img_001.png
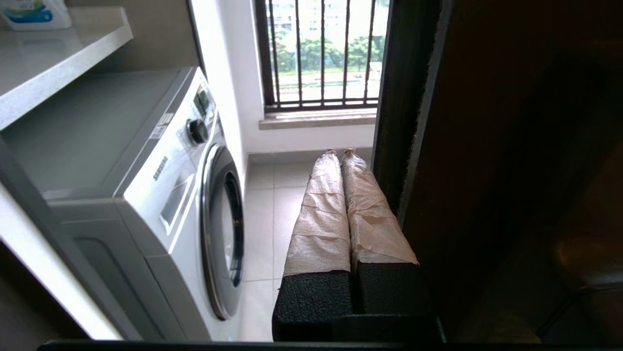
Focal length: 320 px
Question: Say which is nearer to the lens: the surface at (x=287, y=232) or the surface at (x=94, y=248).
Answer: The surface at (x=94, y=248).

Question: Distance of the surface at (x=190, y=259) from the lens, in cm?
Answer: Roughly 64.8 cm.

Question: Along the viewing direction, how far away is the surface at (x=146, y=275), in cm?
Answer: Roughly 57.7 cm.

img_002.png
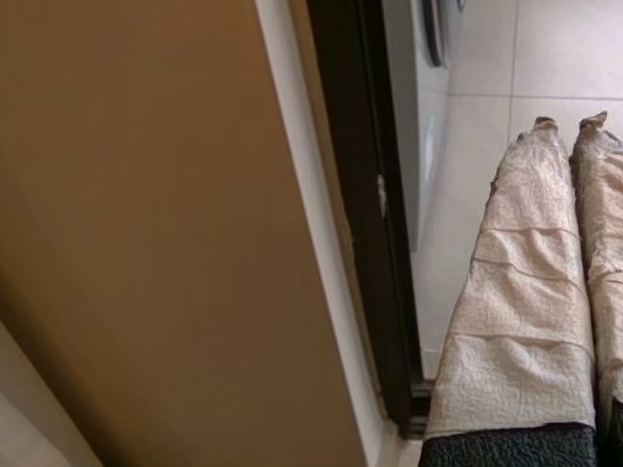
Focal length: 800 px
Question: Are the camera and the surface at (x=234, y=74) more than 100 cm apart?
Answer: No.

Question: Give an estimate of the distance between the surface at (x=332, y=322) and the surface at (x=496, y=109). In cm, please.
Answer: Roughly 87.8 cm.

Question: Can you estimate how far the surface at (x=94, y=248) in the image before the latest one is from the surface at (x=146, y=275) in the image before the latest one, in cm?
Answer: Roughly 9.7 cm.

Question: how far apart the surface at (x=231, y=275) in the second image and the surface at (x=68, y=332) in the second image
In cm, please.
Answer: Roughly 20.7 cm.

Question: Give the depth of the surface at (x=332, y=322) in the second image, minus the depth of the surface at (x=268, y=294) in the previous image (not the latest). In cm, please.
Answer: -57.0 cm.

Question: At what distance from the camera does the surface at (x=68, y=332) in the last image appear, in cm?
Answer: Roughly 82.0 cm.

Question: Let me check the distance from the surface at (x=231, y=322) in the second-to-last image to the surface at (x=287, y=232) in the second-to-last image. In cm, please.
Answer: Roughly 66.2 cm.

